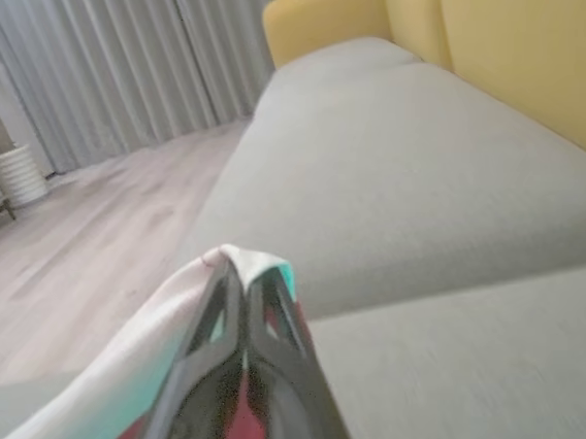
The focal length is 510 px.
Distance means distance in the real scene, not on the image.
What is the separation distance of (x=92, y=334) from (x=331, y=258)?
0.962 metres

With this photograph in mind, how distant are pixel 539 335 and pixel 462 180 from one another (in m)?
0.310

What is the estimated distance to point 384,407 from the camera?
28.5 centimetres

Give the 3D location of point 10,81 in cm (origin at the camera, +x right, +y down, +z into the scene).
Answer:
(-213.9, -105.1, 367.9)

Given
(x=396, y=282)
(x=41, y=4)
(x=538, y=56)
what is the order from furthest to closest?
1. (x=41, y=4)
2. (x=538, y=56)
3. (x=396, y=282)

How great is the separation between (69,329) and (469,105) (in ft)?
3.748

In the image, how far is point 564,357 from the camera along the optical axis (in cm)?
29.1

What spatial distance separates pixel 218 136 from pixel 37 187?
1.233 m

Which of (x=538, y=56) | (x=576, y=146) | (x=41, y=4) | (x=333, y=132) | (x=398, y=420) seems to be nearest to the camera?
(x=398, y=420)

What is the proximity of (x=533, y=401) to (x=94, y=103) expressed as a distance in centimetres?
394.6

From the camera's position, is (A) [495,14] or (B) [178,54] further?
(B) [178,54]

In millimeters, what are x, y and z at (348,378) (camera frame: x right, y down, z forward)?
(34, 100, 319)

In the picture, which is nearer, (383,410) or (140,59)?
(383,410)

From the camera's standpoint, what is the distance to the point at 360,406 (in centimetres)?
29.1

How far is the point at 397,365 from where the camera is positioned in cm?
31.9

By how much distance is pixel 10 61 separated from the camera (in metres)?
3.628

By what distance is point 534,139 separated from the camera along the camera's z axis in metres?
0.674

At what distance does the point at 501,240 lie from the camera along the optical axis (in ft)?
1.684

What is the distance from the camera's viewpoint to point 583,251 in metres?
0.502

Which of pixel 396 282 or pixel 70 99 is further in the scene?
pixel 70 99

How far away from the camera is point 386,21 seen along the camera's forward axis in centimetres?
256.0

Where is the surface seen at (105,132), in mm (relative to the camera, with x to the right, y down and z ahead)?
(-1439, -672, 3804)

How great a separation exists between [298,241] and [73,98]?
366.7 centimetres
